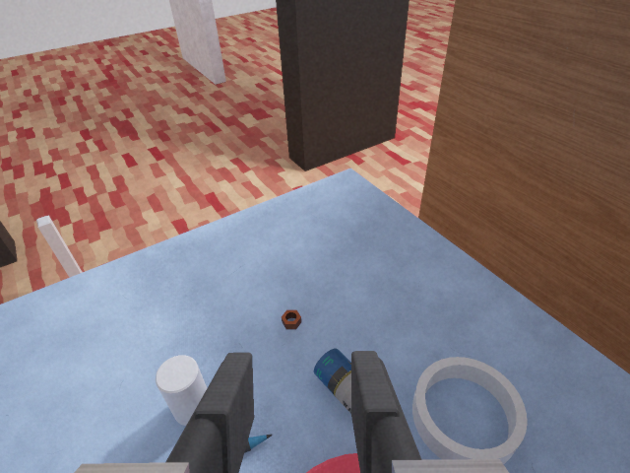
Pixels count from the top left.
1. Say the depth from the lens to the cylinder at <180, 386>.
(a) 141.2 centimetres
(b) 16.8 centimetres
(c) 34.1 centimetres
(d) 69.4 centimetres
(c) 34.1 centimetres
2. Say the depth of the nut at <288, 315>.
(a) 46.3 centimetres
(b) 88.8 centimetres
(a) 46.3 centimetres
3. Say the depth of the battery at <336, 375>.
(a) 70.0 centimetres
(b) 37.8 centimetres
(b) 37.8 centimetres
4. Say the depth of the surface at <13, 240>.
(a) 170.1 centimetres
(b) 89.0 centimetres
(a) 170.1 centimetres
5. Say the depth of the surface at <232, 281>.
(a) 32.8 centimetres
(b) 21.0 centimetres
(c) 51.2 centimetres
(c) 51.2 centimetres
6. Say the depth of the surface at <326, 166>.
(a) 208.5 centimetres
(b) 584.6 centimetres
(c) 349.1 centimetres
(a) 208.5 centimetres
